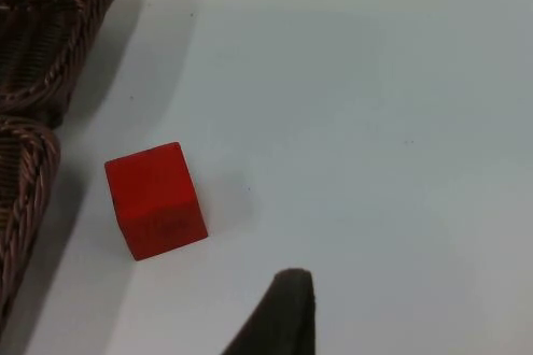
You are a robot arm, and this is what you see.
Question: To grasp the red cube at column 156, row 199, what opening width is needed?
Answer: ~4.7 cm

Question: What's the depth of the red cube at column 156, row 199 in this frame?
Answer: ~39.8 cm

